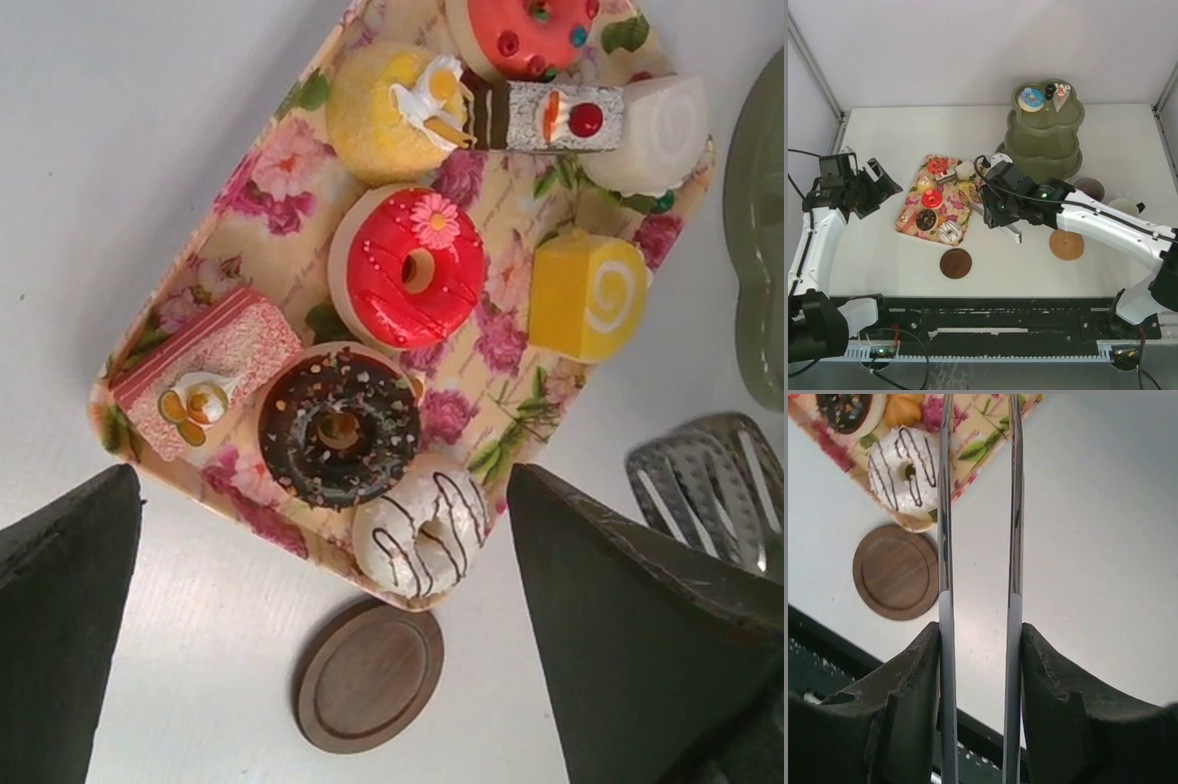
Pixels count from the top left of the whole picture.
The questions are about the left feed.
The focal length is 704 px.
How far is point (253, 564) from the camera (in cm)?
32.0
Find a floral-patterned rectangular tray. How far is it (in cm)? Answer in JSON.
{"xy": [265, 180], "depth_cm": 27.5}
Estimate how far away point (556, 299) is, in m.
0.337
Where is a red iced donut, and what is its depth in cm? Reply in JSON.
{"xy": [407, 265], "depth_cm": 30.1}
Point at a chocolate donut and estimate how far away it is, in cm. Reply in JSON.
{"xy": [341, 428], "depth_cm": 28.8}
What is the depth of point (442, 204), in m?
0.272
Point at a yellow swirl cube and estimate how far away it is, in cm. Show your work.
Pixel: (588, 294)
Edge pixels: (573, 359), (599, 236)
Span in the image = sqrt((599 - 573)**2 + (359 - 236)**2) = 126 px
Actual span ~ 5.8 cm
Depth = focal length * actual span / span in the image = 704 * 5.8 / 126 = 32.4 cm
